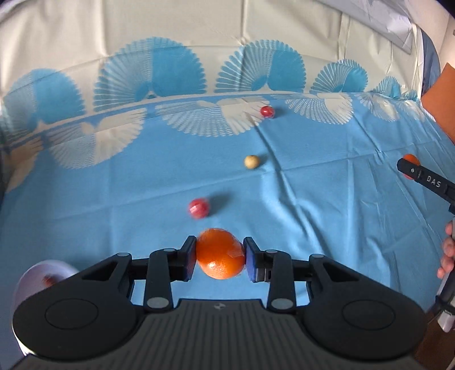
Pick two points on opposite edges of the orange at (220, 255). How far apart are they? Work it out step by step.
Real size ~ 3.4 cm
Opposite edges: (220, 228), (220, 279)
Size in pixels = 279 - 228 = 51 px
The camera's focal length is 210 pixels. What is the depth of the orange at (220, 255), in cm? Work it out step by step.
Depth = focal length * real size / size in pixels = 210 * 3.4 / 51 = 14.0 cm
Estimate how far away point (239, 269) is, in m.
0.130
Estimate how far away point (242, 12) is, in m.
0.350
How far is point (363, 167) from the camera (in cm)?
38.9
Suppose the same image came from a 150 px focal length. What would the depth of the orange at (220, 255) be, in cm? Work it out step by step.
Depth = focal length * real size / size in pixels = 150 * 3.4 / 51 = 10.0 cm
